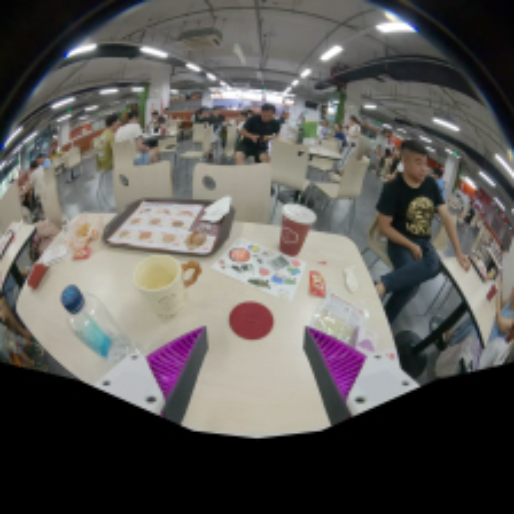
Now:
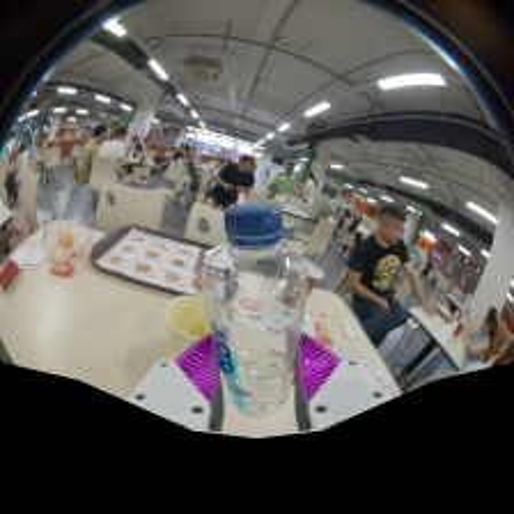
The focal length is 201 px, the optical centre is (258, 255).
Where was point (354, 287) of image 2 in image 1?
[386, 231]
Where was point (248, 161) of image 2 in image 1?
[271, 110]
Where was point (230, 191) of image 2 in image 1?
[258, 142]
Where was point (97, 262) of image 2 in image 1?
[108, 240]
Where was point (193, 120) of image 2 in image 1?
[213, 82]
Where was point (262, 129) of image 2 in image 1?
[286, 77]
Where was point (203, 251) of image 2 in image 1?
[204, 208]
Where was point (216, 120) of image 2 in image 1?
[237, 77]
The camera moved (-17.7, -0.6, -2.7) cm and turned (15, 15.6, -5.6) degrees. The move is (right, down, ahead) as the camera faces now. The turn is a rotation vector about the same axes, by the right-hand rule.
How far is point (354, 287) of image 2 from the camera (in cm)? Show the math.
In image 1: (386, 231)
Lens distortion: too large to triangulate
Depth by eye: about 122.2 cm
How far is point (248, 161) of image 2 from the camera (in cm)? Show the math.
In image 1: (271, 110)
Lens distortion: too large to triangulate
Depth by eye: about 232.5 cm
